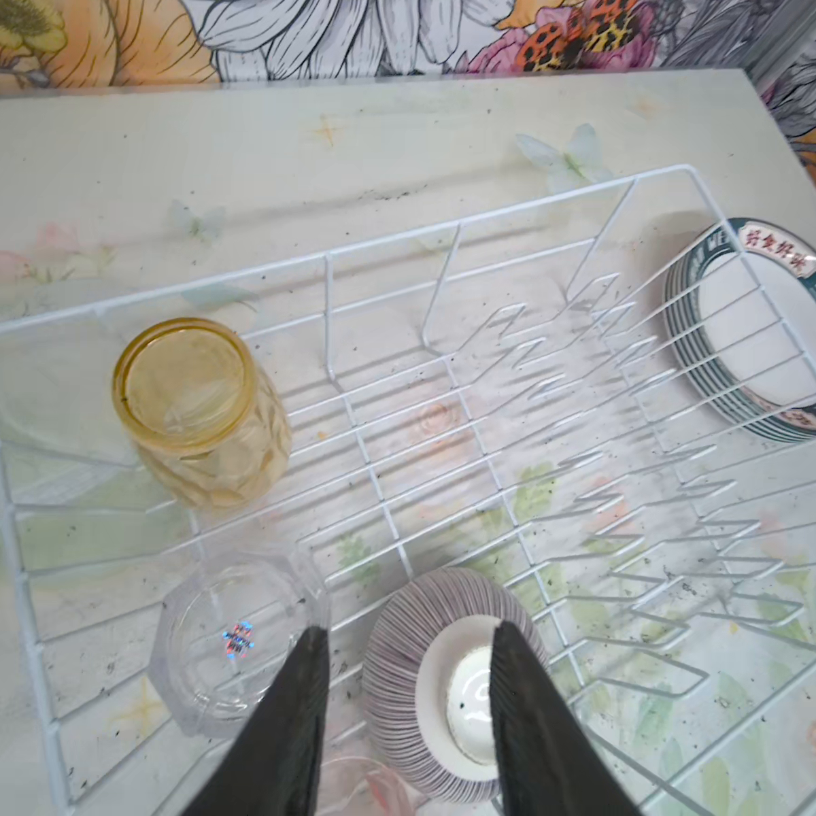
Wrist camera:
what move, relative to the hand itself, reaches the upside-down bowl at <388, 678>
Round it.
Answer:
0.01 m left, 0.15 m down and 0.09 m forward to reach the upside-down bowl at <388, 678>.
